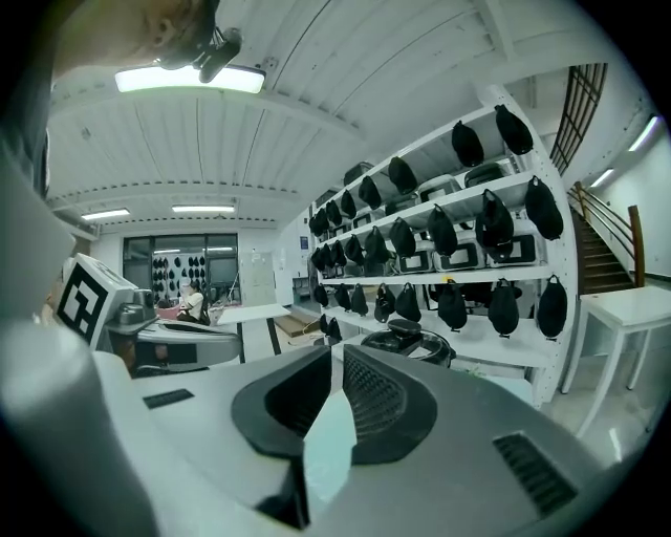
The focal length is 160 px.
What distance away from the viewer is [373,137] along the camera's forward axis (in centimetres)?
166.6

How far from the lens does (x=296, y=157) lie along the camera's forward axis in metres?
2.12

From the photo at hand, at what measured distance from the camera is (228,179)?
2.29 metres

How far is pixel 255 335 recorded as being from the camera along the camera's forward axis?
275.1cm

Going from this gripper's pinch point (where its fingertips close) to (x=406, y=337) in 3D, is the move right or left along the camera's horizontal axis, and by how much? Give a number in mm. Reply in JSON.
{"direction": "right", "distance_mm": 191}

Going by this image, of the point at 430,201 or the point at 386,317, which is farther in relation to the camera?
the point at 386,317

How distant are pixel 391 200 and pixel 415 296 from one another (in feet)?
2.65

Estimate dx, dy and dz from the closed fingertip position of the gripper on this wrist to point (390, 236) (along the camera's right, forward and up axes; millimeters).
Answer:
(361, 842, 249)

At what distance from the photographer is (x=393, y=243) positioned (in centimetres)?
94.5

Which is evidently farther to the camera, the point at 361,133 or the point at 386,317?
the point at 361,133

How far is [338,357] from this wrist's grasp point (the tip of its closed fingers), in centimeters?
182.9

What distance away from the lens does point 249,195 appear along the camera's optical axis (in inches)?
104.70

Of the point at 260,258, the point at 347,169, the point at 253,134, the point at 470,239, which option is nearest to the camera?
the point at 470,239

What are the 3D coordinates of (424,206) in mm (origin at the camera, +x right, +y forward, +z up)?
(527, 819, 362)

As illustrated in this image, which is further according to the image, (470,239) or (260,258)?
(260,258)

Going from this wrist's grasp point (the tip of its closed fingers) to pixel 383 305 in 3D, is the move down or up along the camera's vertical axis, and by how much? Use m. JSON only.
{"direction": "down", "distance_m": 0.225}

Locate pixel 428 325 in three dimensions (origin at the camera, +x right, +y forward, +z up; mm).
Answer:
(697, 1031, -428)

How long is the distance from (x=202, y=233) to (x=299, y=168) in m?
3.53

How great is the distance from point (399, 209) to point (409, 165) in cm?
35.1

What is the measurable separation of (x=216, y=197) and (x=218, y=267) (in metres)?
2.12

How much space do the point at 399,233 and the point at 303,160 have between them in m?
2.19

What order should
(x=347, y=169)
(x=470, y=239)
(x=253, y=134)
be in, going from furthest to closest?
(x=347, y=169), (x=253, y=134), (x=470, y=239)

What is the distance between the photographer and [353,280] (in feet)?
4.47

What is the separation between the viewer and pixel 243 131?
4.596 feet

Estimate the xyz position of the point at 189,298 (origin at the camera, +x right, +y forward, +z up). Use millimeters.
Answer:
(-2639, 2264, -558)

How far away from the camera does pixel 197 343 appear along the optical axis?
104mm

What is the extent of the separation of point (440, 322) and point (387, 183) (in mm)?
1234
